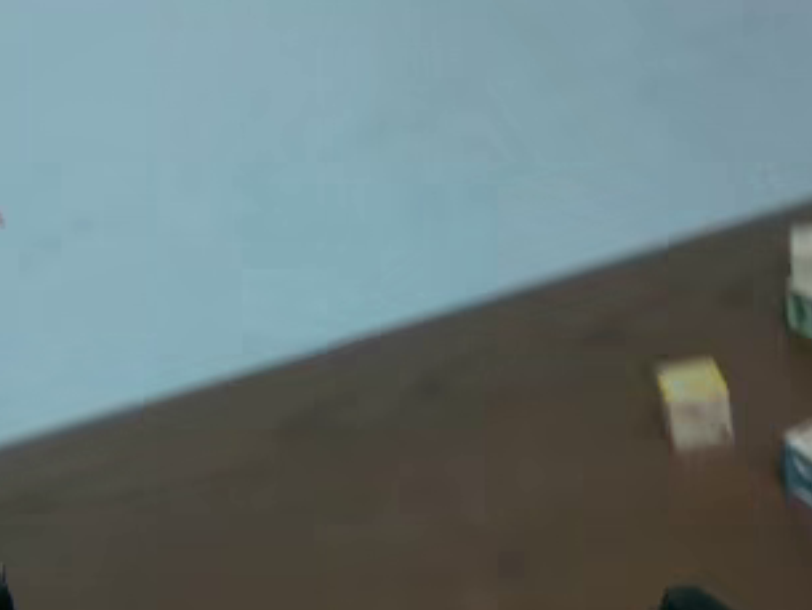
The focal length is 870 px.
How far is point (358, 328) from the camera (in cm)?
65.5
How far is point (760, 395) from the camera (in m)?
0.463
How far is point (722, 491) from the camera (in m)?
0.409
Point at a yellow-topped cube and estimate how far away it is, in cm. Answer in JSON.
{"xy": [690, 379], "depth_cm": 44.3}
